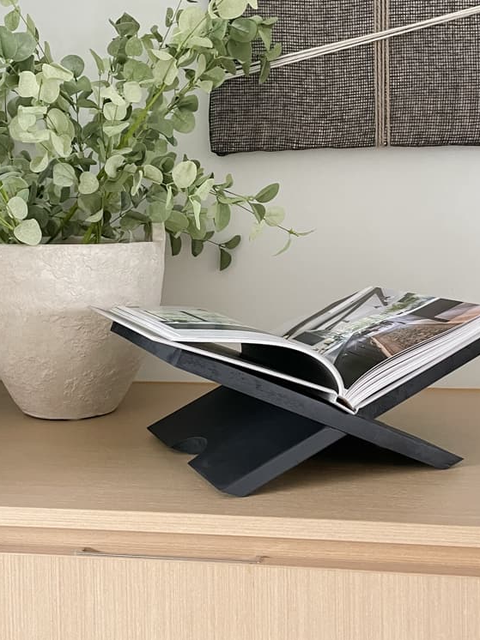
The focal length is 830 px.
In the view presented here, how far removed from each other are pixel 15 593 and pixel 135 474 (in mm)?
150

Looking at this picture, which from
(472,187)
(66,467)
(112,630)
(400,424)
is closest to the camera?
(112,630)

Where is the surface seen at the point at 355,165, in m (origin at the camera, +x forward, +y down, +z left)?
(1.15, -0.22, -0.16)

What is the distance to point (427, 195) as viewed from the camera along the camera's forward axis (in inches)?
45.1

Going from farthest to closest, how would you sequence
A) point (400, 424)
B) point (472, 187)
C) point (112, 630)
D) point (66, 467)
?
point (472, 187) → point (400, 424) → point (66, 467) → point (112, 630)

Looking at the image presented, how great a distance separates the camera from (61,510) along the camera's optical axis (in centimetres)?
68

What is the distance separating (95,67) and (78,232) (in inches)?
10.9

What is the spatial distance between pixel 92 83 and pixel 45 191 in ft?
0.50

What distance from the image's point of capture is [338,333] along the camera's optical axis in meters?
0.89

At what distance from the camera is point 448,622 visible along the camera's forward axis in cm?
64

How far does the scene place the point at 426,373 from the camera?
0.77m

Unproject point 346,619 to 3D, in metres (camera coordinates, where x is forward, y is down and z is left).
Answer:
(0.65, 0.23, -0.08)

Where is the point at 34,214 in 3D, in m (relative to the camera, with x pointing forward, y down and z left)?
(0.99, -0.13, 0.25)

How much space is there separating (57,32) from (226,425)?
670 millimetres

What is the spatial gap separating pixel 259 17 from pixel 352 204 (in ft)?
0.96

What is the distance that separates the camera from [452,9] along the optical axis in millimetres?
1093

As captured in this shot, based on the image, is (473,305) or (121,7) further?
(121,7)

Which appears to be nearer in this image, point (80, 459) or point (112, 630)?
point (112, 630)

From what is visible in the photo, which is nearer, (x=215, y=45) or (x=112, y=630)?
(x=112, y=630)

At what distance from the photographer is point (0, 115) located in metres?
1.00

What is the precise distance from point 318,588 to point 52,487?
0.82ft

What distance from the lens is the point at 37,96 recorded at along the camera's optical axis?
31.2 inches

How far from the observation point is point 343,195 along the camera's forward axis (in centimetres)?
116
